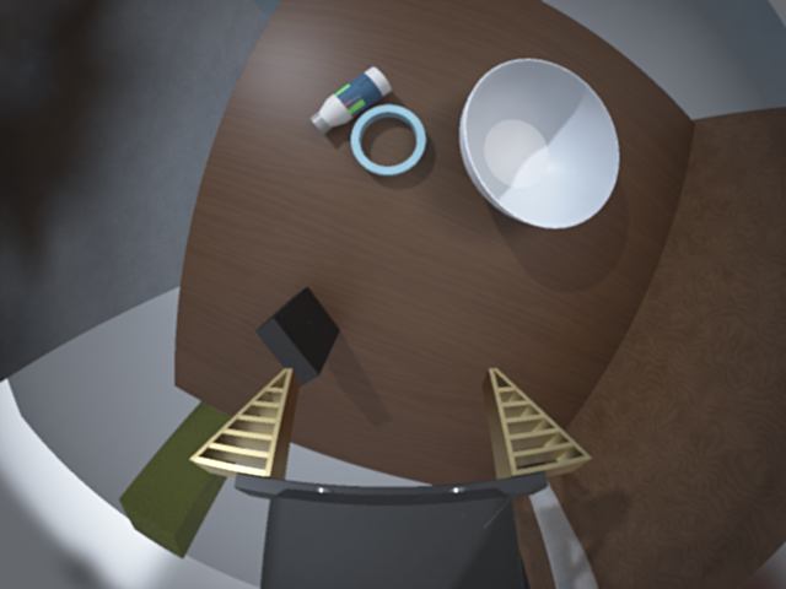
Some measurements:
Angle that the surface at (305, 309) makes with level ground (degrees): 90°
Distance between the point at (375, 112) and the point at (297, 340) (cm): 30.1 cm
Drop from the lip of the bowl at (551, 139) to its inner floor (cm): 10.4 cm
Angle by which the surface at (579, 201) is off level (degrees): 74°
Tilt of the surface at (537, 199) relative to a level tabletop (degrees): 46°
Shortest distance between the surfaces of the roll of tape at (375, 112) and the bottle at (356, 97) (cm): 0.7 cm
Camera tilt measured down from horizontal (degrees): 74°
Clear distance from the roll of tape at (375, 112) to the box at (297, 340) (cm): 18.8 cm
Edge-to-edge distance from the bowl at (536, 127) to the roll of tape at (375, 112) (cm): 4.9 cm
